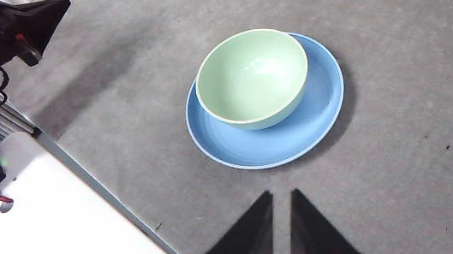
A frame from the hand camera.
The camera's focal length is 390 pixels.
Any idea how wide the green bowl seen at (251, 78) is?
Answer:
13.2 cm.
